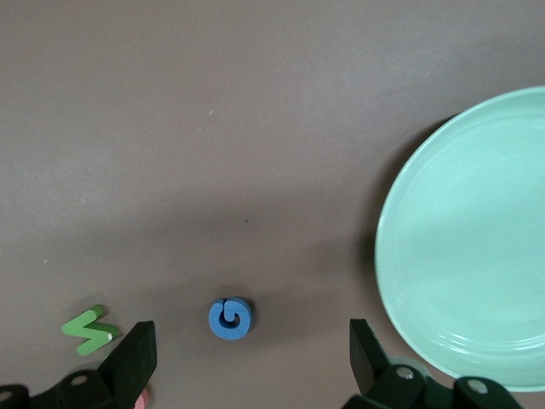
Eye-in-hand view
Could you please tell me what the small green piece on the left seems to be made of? It seems to be made of foam or painted wood or plastic, though the exact material is hard to tell.
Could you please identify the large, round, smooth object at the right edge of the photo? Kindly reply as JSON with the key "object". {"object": "plate"}
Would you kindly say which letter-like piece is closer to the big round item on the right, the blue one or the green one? The blue piece is closer to the big round item, with the green one farther to the left.
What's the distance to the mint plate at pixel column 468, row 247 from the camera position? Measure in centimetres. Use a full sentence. The camera's distance to the mint plate at pixel column 468, row 247 comes out to 23.1 cm.
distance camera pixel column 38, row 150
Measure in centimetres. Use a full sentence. The camera is separated from pixel column 38, row 150 by 23.9 cm.
